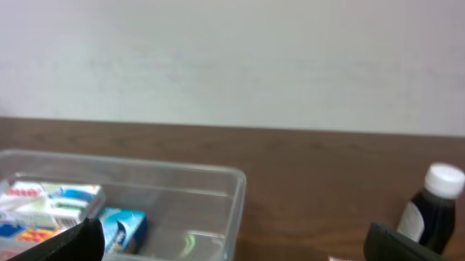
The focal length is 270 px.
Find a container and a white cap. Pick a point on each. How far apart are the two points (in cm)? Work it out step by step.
Container: pixel (188, 195), depth ≈ 30.9 cm
White cap: pixel (445, 180), depth ≈ 25.1 cm
Offset across the image ≈ 25.7 cm
Depth offset = 30.9 - 25.1 = 5.8 cm
Distance = √(offset across the image² + depth offset²) = √(25.7² + 5.8²) = 26.3 cm
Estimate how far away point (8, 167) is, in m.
0.326
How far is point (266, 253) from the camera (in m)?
0.311
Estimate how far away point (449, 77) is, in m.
0.514
